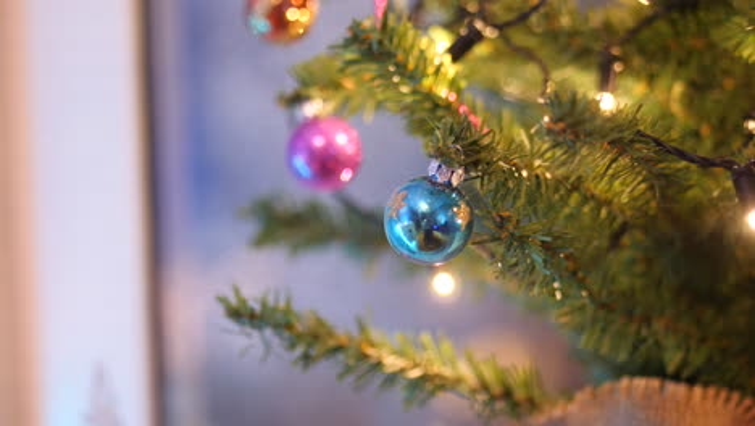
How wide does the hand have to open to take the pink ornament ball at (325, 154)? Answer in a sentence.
In reality, the pink ornament ball at (325, 154) is 30 mm wide.
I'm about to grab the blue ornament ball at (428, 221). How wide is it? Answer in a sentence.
The estimated width of the blue ornament ball at (428, 221) is 27 mm.
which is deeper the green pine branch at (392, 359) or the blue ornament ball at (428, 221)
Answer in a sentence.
Given the green pine branch at (392, 359) and the blue ornament ball at (428, 221), the farther one from the lens is the green pine branch.
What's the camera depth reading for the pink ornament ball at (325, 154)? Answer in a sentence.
The depth of the pink ornament ball at (325, 154) is 392 mm.
